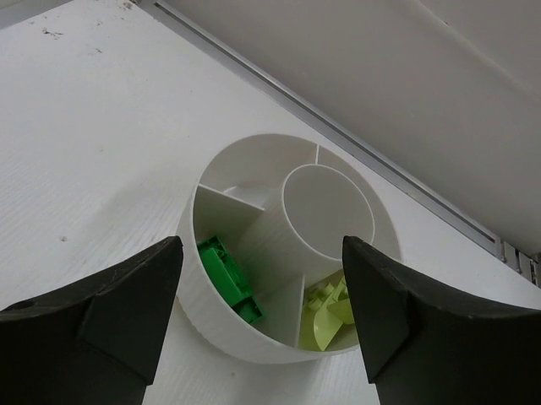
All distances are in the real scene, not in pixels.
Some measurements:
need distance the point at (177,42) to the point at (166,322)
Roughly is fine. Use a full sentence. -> From the point at (177,42) to the point at (166,322) it is 35 cm.
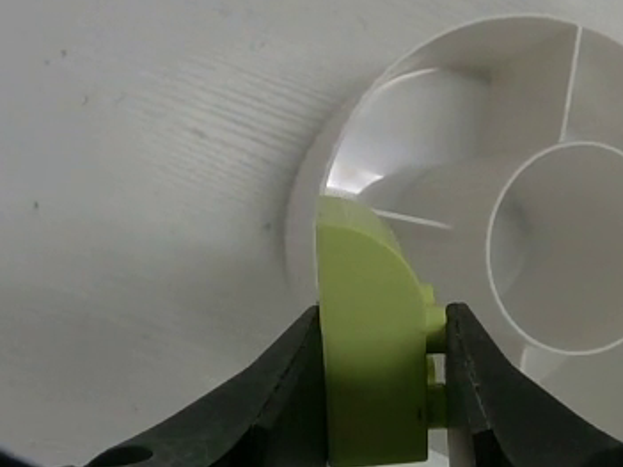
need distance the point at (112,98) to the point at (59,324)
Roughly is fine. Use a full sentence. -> From the point at (112,98) to the point at (59,324) it is 9 cm.
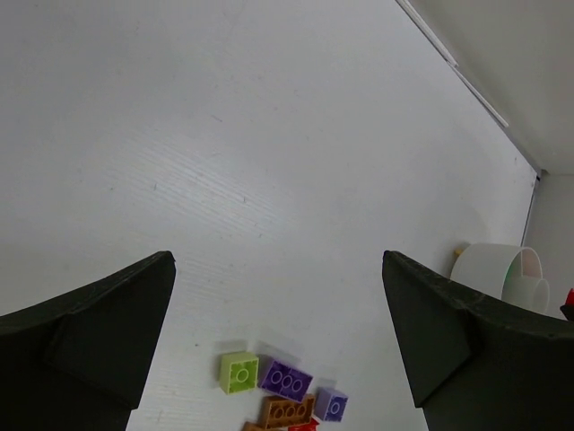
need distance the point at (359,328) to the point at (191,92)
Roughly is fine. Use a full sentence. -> From the point at (359,328) to the point at (191,92) it is 35 cm.
